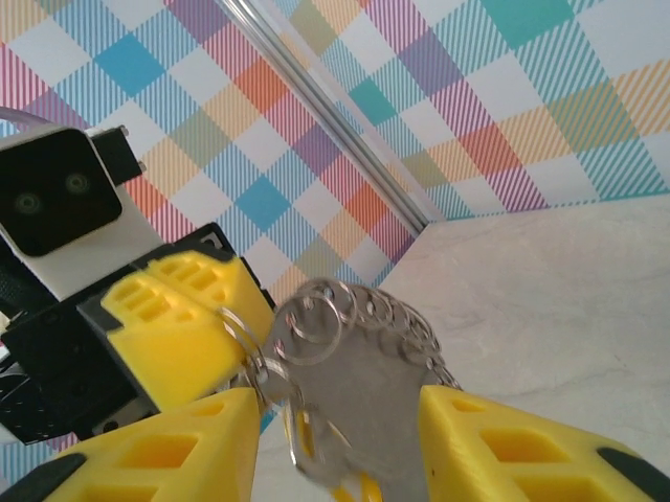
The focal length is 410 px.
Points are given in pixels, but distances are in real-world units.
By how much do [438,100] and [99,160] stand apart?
633 millimetres

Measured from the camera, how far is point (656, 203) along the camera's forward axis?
52.3cm

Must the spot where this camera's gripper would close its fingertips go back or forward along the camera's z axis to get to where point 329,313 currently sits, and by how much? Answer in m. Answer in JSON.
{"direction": "forward", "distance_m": 0.037}

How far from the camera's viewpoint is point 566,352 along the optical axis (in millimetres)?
452

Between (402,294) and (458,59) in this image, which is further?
(402,294)

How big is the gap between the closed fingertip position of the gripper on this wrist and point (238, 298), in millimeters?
53

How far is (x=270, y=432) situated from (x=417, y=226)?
56.0cm

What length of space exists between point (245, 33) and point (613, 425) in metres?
0.88

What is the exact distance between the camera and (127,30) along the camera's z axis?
74.9 cm

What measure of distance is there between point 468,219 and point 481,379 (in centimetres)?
43.2

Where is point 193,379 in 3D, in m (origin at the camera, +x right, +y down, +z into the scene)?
(-0.041, 0.038, 0.123)

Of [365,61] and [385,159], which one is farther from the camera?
[385,159]

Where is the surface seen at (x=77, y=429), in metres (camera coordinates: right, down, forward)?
(-0.102, 0.072, 0.165)

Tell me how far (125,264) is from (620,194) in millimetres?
659

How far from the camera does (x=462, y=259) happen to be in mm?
737

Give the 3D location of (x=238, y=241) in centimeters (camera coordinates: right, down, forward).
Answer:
(-18.4, -2.3, 82.7)

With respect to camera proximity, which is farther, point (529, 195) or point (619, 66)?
point (529, 195)

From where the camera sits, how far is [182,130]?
30.97 inches

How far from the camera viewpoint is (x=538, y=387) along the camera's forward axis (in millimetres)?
445

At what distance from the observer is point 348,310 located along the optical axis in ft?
0.43

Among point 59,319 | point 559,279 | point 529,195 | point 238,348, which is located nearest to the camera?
point 238,348

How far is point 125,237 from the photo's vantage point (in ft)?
0.58

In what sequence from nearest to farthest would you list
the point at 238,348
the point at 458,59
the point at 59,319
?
the point at 238,348 → the point at 59,319 → the point at 458,59

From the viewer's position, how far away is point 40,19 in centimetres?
69.3

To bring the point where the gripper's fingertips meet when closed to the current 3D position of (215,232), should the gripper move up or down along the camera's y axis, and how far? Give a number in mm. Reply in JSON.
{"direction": "up", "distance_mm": 45}

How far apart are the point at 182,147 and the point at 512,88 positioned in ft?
1.90

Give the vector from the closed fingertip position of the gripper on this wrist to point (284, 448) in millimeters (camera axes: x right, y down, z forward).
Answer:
(-79, 295, 597)
